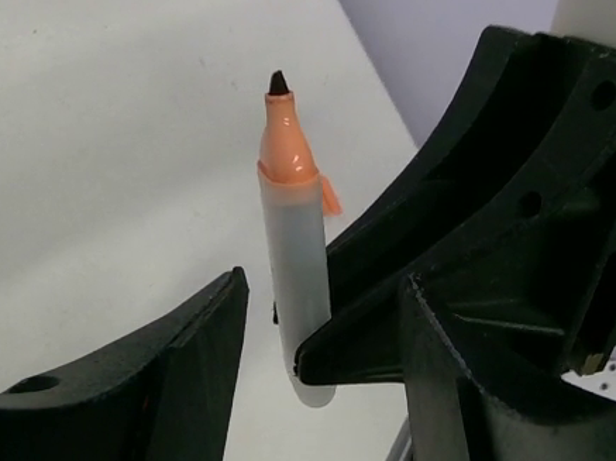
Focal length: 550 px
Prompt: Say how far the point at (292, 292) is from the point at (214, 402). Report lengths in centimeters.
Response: Straight line: 4.3cm.

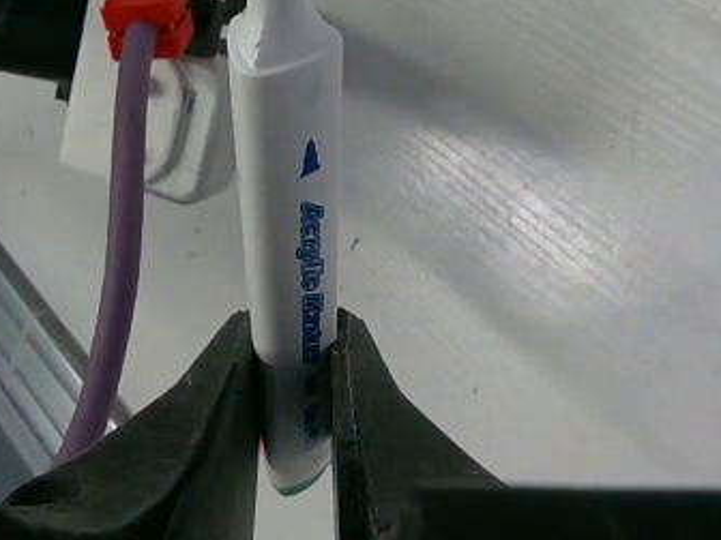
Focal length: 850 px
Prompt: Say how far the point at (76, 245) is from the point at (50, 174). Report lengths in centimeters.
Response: Straight line: 5.0cm.

